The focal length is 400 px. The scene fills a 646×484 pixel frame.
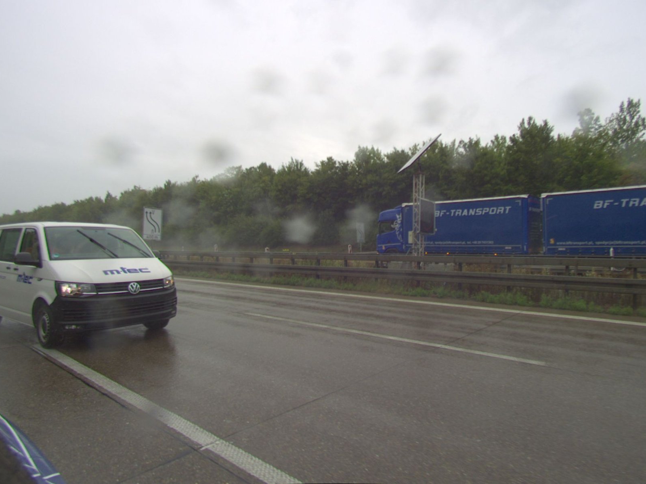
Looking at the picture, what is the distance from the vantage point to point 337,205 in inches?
1917

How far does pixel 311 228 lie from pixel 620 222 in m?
34.0

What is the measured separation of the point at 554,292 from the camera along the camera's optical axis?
376 inches

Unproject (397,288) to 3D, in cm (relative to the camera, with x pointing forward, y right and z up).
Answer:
(1191, 222, -133)

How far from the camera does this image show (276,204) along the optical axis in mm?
57200

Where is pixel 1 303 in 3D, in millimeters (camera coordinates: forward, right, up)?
(7031, -5440, -1014)

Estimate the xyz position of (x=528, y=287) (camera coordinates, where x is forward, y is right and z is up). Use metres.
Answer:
(10.18, 5.30, -1.14)

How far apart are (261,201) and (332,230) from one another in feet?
50.8

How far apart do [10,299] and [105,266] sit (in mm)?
1432

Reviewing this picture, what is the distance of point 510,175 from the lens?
35.7m

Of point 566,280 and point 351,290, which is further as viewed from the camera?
point 351,290

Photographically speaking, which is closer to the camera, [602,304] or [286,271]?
[602,304]

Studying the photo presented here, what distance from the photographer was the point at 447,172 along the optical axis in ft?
131

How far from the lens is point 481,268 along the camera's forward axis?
434 inches

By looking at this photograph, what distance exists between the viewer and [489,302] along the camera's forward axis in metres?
9.73

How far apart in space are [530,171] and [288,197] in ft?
99.9

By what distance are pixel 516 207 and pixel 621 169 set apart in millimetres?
18732

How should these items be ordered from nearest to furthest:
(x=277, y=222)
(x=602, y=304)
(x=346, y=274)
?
(x=602, y=304), (x=346, y=274), (x=277, y=222)

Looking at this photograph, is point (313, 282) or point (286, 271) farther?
point (286, 271)

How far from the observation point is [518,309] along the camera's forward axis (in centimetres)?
848

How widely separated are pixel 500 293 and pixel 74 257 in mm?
9580

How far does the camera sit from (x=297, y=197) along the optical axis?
5479 centimetres

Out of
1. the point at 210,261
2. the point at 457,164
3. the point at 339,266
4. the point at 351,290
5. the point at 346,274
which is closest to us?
the point at 351,290
